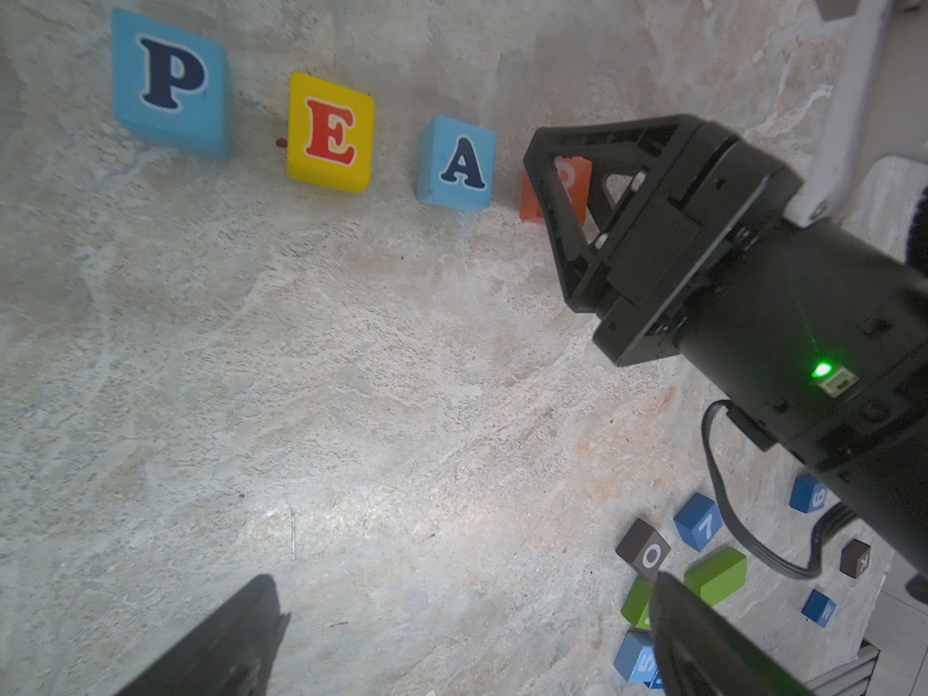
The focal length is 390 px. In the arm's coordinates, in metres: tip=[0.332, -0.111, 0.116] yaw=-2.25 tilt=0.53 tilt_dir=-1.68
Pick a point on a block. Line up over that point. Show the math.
Block: at (167, 66)
Going straight down, the gripper lands at: (370, 439)
Offset right in the image ≈ -0.059 m
Offset up in the image ≈ 0.129 m
Image right, in the arm's axes = (cos(yaw), sin(yaw)) = (cos(-2.25), sin(-2.25)) = (-0.628, -0.778)
Image up, in the arm's axes = (-sin(yaw), cos(yaw)) = (0.778, -0.628)
Move = offset right × image right + offset up × image up = -0.059 × (-0.628, -0.778) + 0.129 × (0.778, -0.628) = (0.137, -0.035) m
New position = tip + move = (0.332, -0.111) + (0.137, -0.035) = (0.469, -0.146) m
Length of the move = √(0.137² + (-0.035)²) = 0.141 m
Already lined up (within 0.02 m)? 0.141 ≥ 0.02, so no
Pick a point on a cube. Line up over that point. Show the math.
Cube: at (330, 148)
Going straight down, the gripper lands at: (370, 439)
Offset right in the image ≈ -0.014 m
Offset up in the image ≈ 0.113 m
Image right, in the arm's axes = (cos(yaw), sin(yaw)) = (cos(-2.25), sin(-2.25)) = (-0.628, -0.778)
Image up, in the arm's axes = (-sin(yaw), cos(yaw)) = (0.778, -0.628)
Move = offset right × image right + offset up × image up = -0.014 × (-0.628, -0.778) + 0.113 × (0.778, -0.628) = (0.097, -0.060) m
New position = tip + move = (0.332, -0.111) + (0.097, -0.060) = (0.429, -0.171) m
Length of the move = √(0.097² + (-0.060)²) = 0.114 m
Already lined up (within 0.02 m)? 0.114 ≥ 0.02, so no
